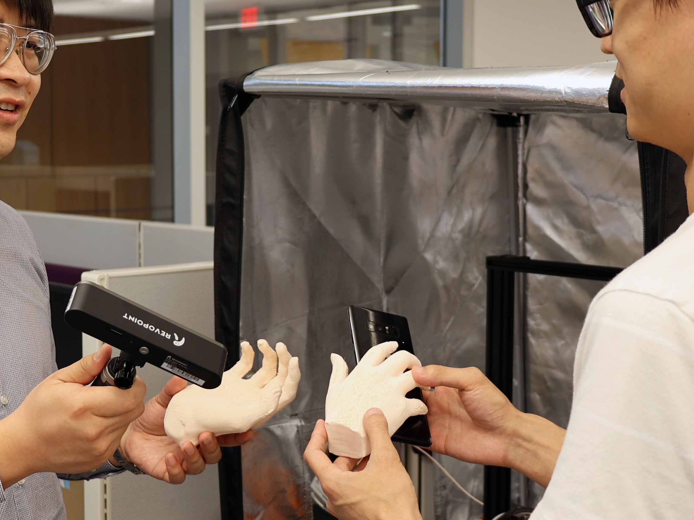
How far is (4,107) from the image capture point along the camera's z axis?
1210 millimetres

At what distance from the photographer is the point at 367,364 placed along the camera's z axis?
112 cm

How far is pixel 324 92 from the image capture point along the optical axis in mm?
1460

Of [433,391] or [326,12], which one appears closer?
[433,391]

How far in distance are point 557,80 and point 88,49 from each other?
277 centimetres

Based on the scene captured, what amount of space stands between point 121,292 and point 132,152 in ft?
7.10

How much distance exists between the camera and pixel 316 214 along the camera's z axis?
5.51 feet

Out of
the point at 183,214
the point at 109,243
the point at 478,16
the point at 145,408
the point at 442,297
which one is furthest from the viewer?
the point at 478,16

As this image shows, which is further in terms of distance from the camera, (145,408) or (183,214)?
(183,214)

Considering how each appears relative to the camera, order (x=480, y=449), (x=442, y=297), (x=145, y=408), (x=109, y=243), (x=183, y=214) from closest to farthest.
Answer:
(x=480, y=449)
(x=145, y=408)
(x=442, y=297)
(x=109, y=243)
(x=183, y=214)

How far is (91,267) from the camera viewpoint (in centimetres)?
290

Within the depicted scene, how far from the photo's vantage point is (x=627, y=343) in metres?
0.67

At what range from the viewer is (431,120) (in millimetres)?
1783

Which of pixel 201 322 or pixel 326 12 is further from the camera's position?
pixel 326 12

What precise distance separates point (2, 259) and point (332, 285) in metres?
0.57

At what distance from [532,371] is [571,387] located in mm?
74

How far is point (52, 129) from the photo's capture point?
3612mm

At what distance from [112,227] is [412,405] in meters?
1.83

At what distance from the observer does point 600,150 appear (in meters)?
1.80

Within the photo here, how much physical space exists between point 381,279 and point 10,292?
670mm

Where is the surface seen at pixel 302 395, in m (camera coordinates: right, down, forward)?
(-0.07, 0.21, 1.67)

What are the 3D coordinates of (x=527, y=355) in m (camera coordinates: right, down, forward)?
(0.32, 0.17, 1.95)

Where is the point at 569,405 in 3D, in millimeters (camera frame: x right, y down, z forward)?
(385, 252, 1917)
